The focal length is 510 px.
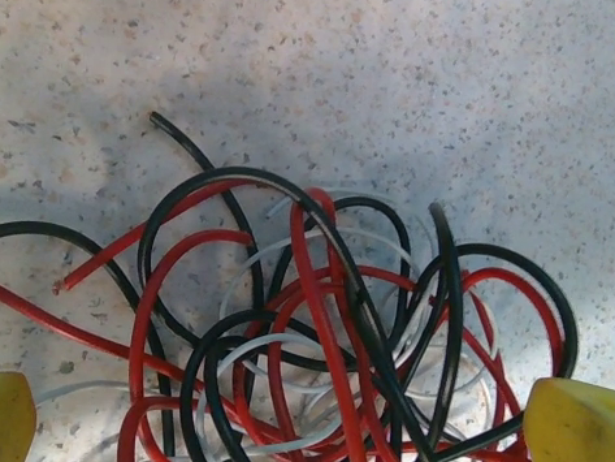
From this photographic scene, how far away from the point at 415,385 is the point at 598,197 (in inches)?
5.48

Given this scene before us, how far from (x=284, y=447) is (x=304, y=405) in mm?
32

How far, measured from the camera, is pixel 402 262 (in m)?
0.187

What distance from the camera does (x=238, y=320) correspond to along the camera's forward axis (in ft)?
0.441

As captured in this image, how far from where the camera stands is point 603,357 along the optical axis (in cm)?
23.9

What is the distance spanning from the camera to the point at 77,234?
5.15 inches

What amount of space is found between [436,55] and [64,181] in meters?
0.151

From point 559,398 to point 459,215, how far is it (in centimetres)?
12.4

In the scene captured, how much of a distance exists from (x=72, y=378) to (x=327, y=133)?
0.365 ft

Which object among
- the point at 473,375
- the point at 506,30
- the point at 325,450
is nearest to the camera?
the point at 325,450

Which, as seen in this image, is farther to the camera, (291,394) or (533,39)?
(533,39)

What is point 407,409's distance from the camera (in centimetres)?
12.1

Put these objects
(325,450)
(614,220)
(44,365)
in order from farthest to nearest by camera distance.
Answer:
(614,220), (325,450), (44,365)

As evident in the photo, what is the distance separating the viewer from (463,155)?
210mm

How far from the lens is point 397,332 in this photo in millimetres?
164

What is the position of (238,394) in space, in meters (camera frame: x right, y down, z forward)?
(-0.019, 0.046, 0.141)

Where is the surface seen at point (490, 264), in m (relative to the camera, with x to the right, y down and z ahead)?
(0.074, 0.014, 0.210)

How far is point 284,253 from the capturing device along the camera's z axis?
16.4cm

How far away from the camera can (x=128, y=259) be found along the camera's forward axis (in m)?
0.141

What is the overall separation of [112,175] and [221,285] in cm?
4.6

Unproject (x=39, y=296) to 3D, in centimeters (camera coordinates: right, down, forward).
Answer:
(-7.1, 1.7, 12.9)

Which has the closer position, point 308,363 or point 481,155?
point 308,363

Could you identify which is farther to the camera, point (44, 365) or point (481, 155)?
point (481, 155)
